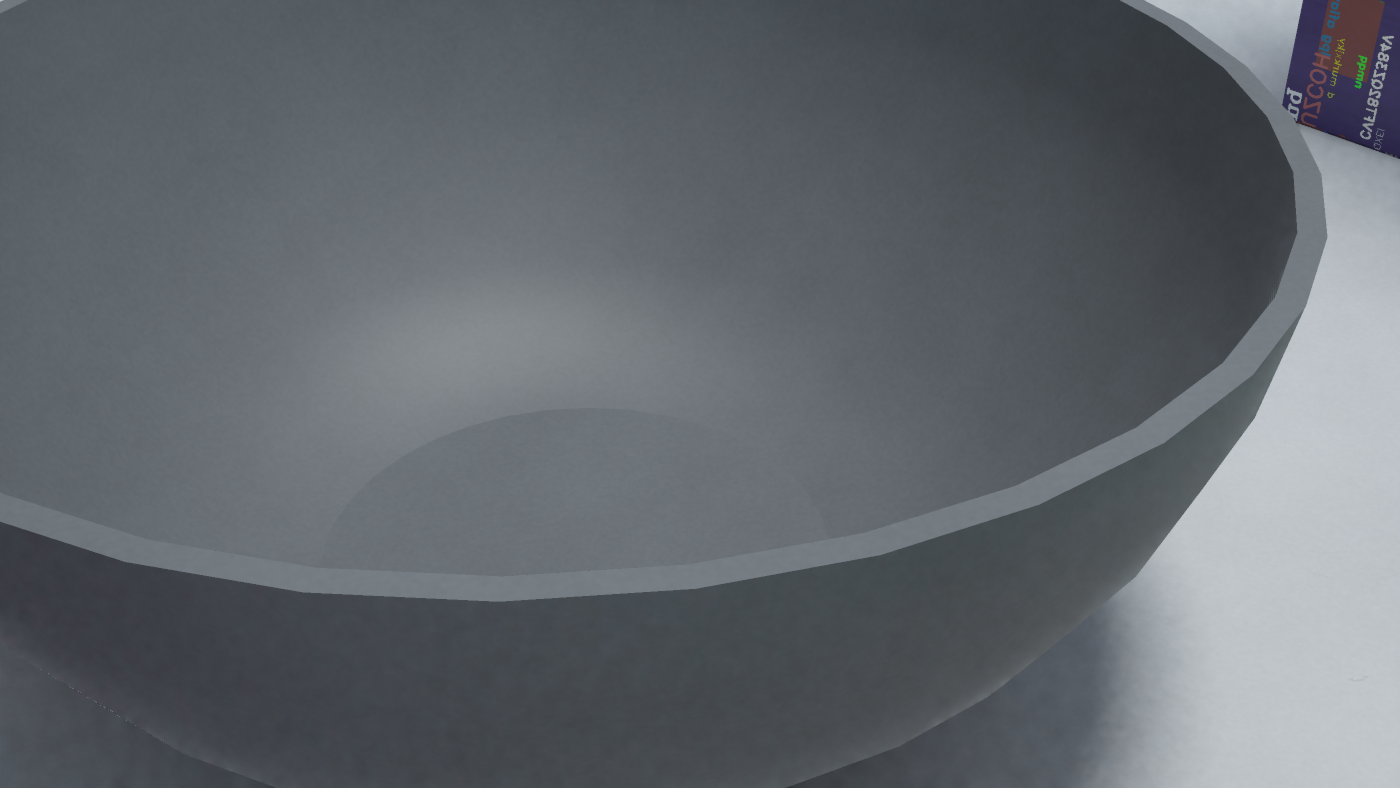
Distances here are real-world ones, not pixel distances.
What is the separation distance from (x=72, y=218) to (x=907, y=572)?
5.92 inches

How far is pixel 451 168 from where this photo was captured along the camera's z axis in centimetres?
28.1

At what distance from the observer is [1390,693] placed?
0.731 ft

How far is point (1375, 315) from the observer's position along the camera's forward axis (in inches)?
11.82

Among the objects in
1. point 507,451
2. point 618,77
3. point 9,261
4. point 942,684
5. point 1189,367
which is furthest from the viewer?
point 618,77

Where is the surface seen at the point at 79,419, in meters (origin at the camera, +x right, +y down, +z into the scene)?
(-0.081, 0.003, 0.231)

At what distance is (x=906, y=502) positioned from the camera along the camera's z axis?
24.4 centimetres

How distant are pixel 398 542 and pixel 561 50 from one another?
0.088 meters

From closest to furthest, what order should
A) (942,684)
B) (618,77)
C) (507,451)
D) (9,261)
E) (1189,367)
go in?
(942,684) → (1189,367) → (9,261) → (507,451) → (618,77)

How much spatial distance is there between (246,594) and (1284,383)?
7.70 inches

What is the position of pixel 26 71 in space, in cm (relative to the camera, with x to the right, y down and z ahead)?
(-9.1, -4.3, 23.8)

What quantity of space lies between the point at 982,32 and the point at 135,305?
0.128m

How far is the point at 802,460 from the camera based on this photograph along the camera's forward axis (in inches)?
10.10

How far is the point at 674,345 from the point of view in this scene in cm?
27.7

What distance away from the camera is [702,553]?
0.786ft

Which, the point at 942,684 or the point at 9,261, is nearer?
the point at 942,684

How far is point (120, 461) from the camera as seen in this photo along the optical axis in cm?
23.3

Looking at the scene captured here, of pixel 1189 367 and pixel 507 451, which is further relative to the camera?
pixel 507 451

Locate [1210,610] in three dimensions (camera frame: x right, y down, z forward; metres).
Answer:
(0.068, 0.029, 0.236)

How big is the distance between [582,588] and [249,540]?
116mm

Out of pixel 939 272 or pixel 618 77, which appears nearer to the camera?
pixel 939 272

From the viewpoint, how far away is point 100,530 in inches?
5.54

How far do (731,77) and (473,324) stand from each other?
57 millimetres
